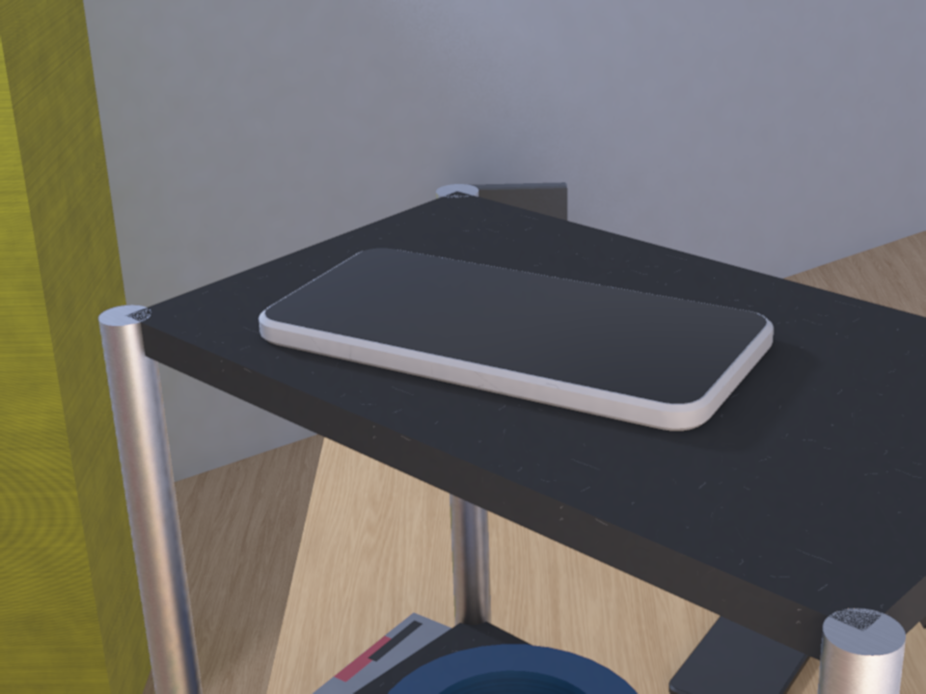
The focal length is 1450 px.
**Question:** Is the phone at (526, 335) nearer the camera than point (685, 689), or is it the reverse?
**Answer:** the phone at (526, 335)

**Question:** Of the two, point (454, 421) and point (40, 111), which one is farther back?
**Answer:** point (40, 111)

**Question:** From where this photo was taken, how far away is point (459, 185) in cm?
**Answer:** ~60.5 centimetres

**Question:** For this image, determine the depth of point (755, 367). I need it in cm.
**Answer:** ~43.8 centimetres

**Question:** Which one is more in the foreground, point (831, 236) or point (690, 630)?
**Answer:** point (690, 630)

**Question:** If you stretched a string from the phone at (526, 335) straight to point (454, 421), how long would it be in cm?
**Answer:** ~4.6 centimetres

